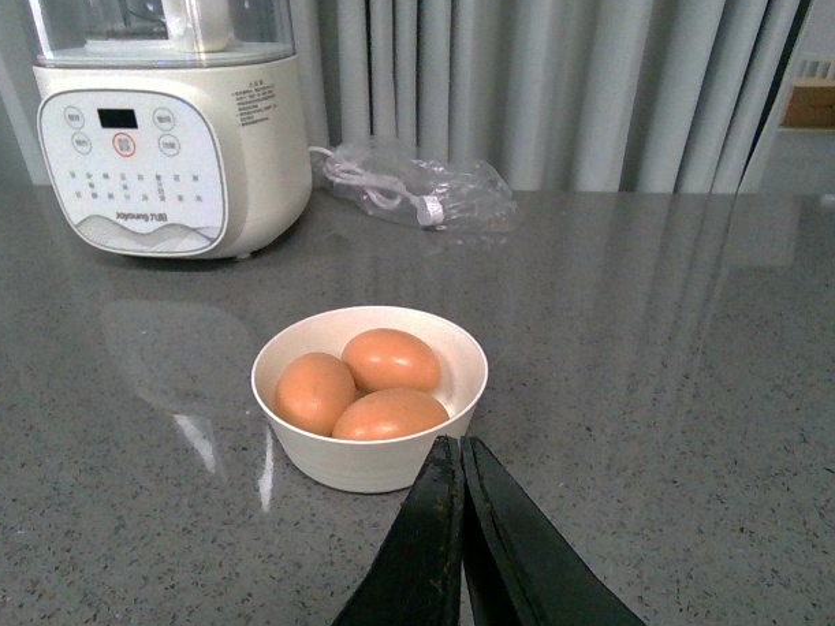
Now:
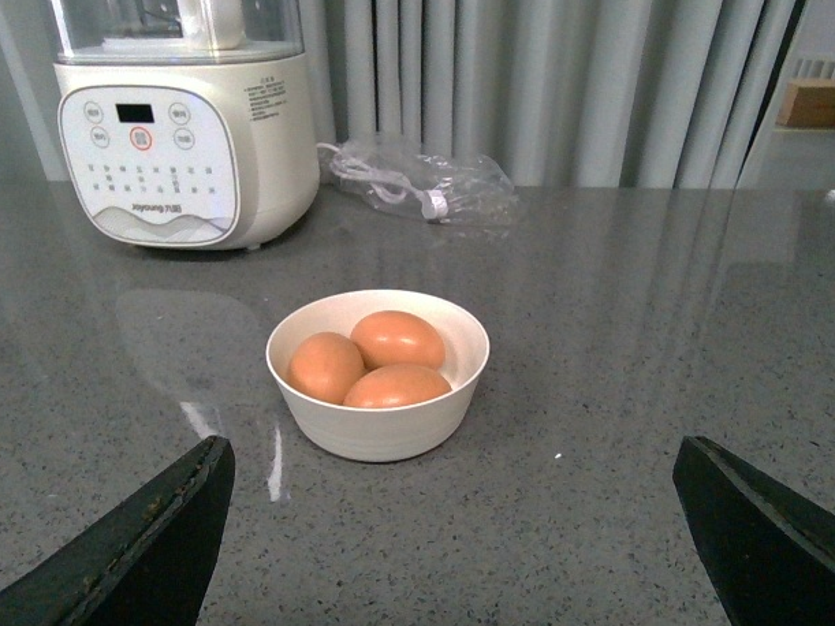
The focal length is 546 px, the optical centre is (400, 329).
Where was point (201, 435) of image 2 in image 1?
[184, 463]
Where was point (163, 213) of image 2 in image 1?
[148, 222]
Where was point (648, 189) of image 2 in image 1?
[648, 194]
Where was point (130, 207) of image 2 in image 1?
[114, 215]
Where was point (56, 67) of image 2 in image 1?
[35, 69]
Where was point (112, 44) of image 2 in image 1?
[95, 46]
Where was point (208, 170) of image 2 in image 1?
[194, 177]
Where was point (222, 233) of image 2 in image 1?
[209, 242]
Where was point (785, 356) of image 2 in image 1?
[794, 373]
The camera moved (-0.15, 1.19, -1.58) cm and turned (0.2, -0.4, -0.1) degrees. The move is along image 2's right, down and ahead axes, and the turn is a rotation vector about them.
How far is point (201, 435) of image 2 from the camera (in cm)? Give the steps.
Match in image 1: (184, 463)
Lens distortion: small
Without the rotation = (184, 463) rotated by (-0.2, 0.4, 0.1) degrees = (188, 464)
Shift in y = 464 − 435 = 29 px
Pixels from centre = 464 − 329 = 135 px
Depth = (focal length × move down − pixels from centre × move ahead) ÷ shift = (546 × 1.19 − 135 × (-1.58)) ÷ 29 = (649.74 − (-213.3)) ÷ 29 = 863.04 ÷ 29 = 29.8 cm
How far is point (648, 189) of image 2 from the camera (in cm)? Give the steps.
Match in image 1: (648, 194)
Lens distortion: small
Without the rotation = (648, 194) rotated by (-0.2, 0.4, 0.1) degrees = (653, 196)
Shift in y = 196 − 189 = 7 px, too small to triangulate
Estimated depth ≈ 68.6 cm
